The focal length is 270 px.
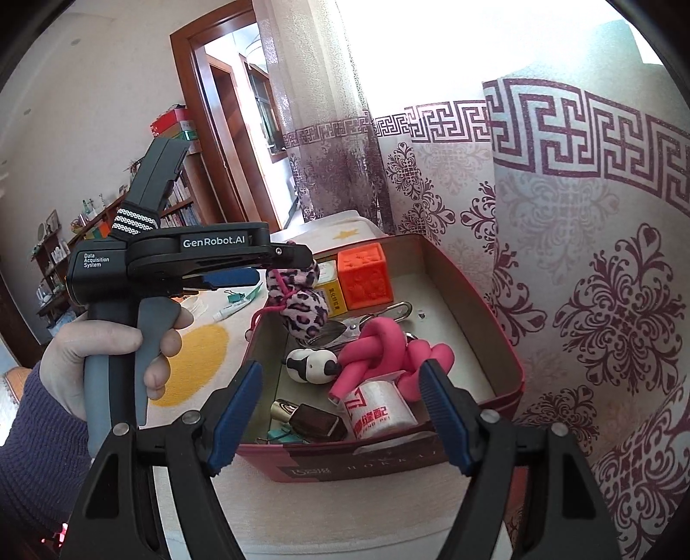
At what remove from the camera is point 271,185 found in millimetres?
2748

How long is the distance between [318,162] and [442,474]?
69.4 cm

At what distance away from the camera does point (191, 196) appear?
1.323 meters

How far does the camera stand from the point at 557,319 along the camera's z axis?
0.134 metres

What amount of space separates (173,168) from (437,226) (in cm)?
30.6

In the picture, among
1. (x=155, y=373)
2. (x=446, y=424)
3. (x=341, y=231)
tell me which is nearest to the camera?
(x=446, y=424)

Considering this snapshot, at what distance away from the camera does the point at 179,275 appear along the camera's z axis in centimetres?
13.8

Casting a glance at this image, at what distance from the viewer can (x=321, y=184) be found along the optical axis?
67.4 centimetres

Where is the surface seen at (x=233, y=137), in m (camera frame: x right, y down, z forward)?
(-1.076, -1.587, 2.178)

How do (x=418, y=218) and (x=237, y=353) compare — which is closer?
(x=237, y=353)

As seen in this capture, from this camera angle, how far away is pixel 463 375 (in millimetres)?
187

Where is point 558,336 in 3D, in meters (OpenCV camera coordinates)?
(0.162, 0.031, 0.145)

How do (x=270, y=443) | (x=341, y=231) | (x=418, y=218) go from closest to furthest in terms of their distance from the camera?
(x=270, y=443) → (x=341, y=231) → (x=418, y=218)

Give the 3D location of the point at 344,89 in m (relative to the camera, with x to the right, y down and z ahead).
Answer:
(0.012, -0.527, 0.532)

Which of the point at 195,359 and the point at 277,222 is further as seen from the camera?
the point at 277,222

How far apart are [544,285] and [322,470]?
0.170 meters

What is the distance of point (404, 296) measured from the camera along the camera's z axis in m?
0.296

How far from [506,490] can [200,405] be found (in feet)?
0.879

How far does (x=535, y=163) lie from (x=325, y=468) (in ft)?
0.641

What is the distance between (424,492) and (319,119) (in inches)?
28.36

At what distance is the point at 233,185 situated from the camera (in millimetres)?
1511

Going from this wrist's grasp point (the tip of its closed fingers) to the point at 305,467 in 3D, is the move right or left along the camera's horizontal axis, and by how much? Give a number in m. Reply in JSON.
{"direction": "left", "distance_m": 0.021}

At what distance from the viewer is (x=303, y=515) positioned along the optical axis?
12.3 cm

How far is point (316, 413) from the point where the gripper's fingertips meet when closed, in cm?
6.5

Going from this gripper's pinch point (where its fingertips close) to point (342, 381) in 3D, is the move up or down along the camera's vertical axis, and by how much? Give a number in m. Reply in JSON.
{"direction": "down", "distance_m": 0.028}

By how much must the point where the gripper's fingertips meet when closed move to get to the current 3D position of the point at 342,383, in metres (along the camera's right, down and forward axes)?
(0.001, 0.029, 0.058)

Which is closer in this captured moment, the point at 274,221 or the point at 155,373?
the point at 155,373
